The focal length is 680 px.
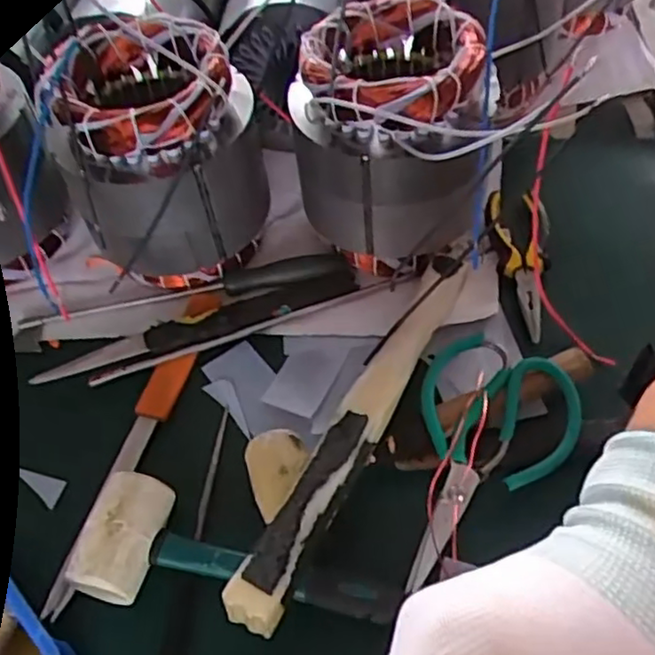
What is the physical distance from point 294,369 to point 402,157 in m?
0.183

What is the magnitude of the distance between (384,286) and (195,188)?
0.573 ft

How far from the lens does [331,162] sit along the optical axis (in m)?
0.483

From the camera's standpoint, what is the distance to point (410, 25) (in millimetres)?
509

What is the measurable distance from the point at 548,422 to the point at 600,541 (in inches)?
11.80

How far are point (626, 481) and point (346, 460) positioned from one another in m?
0.226

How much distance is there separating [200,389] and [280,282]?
0.371 feet

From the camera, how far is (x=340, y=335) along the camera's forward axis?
1.803ft

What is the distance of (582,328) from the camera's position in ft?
1.938

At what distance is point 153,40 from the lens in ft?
1.667

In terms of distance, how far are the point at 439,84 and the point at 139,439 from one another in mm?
326

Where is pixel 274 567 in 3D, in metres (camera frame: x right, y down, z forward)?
(-0.029, 0.132, 0.372)

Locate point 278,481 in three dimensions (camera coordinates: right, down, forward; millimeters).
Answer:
(-32, 101, 442)

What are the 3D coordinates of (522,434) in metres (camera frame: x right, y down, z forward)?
(0.138, 0.076, 0.480)

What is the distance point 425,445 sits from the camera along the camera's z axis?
474 millimetres

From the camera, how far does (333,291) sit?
565 millimetres

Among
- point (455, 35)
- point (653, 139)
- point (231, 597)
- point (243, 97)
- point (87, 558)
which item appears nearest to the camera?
point (231, 597)

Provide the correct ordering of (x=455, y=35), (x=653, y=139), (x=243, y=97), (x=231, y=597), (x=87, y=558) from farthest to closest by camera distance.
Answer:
(x=653, y=139)
(x=243, y=97)
(x=455, y=35)
(x=87, y=558)
(x=231, y=597)

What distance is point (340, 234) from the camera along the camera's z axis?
0.542 meters

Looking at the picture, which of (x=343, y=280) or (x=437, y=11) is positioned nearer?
(x=437, y=11)

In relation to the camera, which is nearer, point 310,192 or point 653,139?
point 310,192

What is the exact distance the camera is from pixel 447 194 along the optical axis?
19.29 inches
